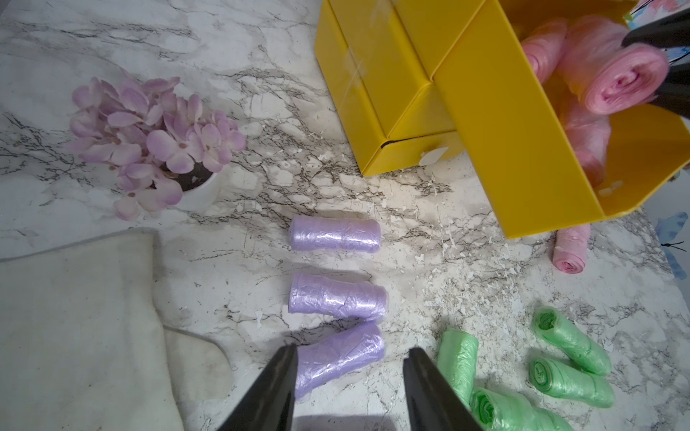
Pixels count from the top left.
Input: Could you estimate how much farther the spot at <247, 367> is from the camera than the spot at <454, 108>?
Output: around 0.039 metres
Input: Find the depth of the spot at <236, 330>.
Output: around 0.230 metres
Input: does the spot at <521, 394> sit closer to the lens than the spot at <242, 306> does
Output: no
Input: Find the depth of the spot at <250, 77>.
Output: around 0.321 metres
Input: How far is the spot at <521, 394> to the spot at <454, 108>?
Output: around 0.308 metres
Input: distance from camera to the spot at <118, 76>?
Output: around 0.267 metres
